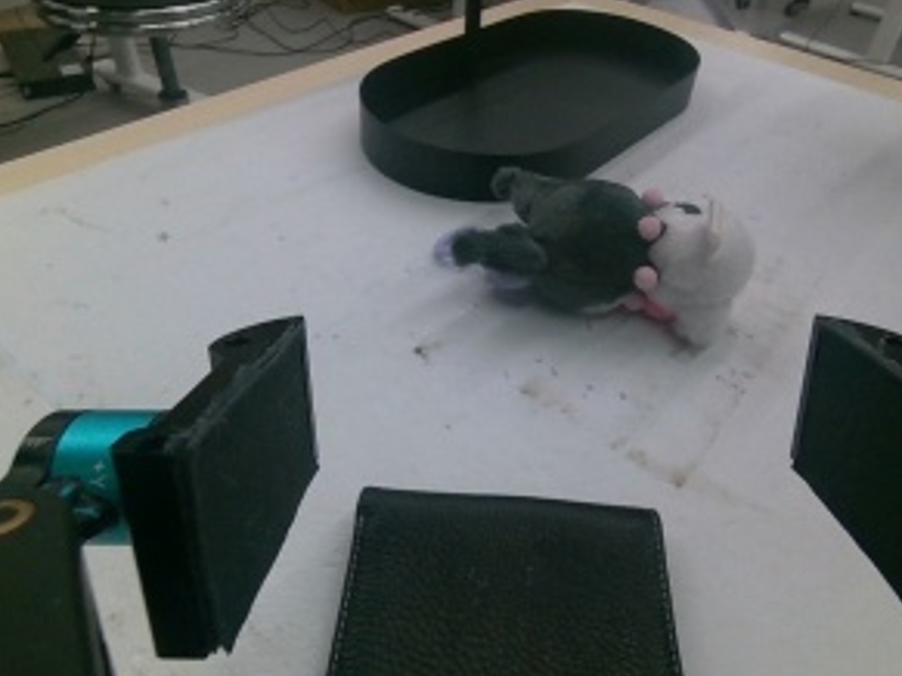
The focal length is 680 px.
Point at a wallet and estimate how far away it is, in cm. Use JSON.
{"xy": [506, 615], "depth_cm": 19.6}
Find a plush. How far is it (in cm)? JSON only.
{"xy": [615, 249], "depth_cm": 29.4}
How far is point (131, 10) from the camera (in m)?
1.009
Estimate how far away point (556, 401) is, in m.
0.279
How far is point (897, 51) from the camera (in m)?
2.565
